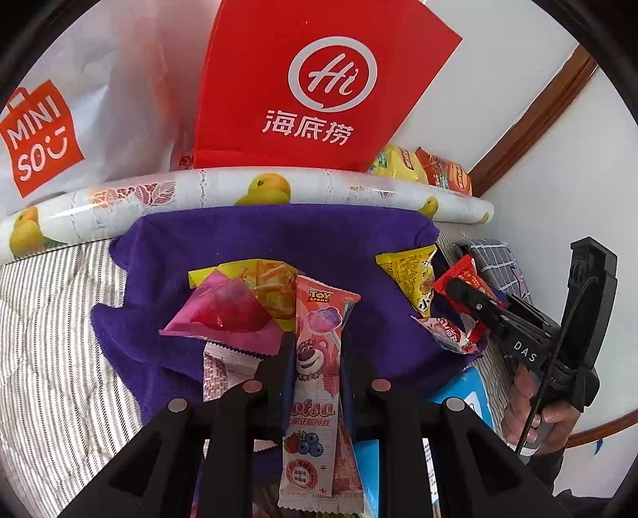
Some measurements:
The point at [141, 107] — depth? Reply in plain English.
Relative to the camera, the point at [141, 107] sits at a depth of 0.126 meters.

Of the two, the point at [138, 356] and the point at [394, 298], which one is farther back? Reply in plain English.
Of the point at [138, 356] and the point at [394, 298], the more remote from the camera is the point at [394, 298].

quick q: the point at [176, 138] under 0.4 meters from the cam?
Yes.

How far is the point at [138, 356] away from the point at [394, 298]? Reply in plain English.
The segment joining the point at [138, 356] and the point at [394, 298] has a length of 0.243 meters.

